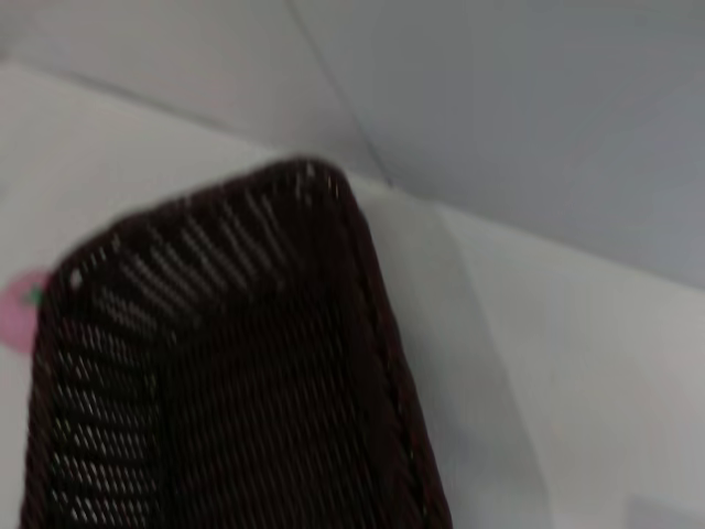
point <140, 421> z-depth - 45.1 cm
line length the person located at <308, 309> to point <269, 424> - not in the image
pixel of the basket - <221, 376>
